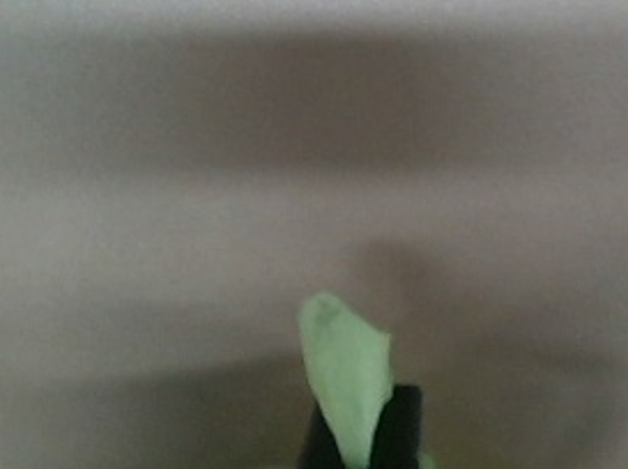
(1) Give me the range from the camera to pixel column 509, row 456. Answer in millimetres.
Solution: 193 millimetres
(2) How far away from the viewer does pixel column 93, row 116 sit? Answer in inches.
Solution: 6.9 inches
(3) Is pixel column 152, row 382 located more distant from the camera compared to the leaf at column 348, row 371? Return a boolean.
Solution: true
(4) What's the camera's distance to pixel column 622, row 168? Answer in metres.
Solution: 0.174 metres
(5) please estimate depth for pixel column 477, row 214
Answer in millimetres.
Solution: 178 millimetres
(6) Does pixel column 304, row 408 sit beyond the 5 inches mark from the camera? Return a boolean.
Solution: true
